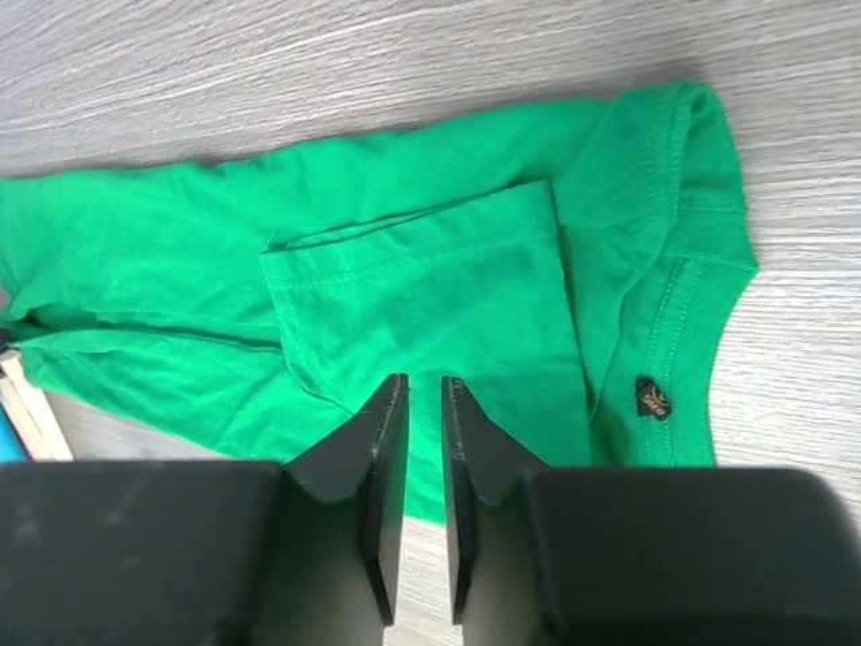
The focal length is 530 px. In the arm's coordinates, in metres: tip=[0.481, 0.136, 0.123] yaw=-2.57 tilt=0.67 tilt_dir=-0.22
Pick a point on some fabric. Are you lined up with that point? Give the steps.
Fabric: at (548, 255)
Where the gripper would land, going straight down: (533, 287)
Gap right in the picture ≈ 0.005 m
Gap up in the picture ≈ 0.016 m
Picture right, in the arm's axes = (cos(yaw), sin(yaw)) = (cos(-2.57), sin(-2.57)) = (-0.841, -0.541)
Picture up, in the arm's axes = (-sin(yaw), cos(yaw)) = (0.541, -0.841)
Move = gap right · picture right + gap up · picture up = 0.005 · (-0.841, -0.541) + 0.016 · (0.541, -0.841) = (0.004, -0.016) m
Target = tip + move = (0.481, 0.136) + (0.004, -0.016) = (0.485, 0.120) m
Length of the move = √(0.004² + (-0.016)²) = 0.016 m
Lined up (within 0.02 m)? 0.016 < 0.02, so yes
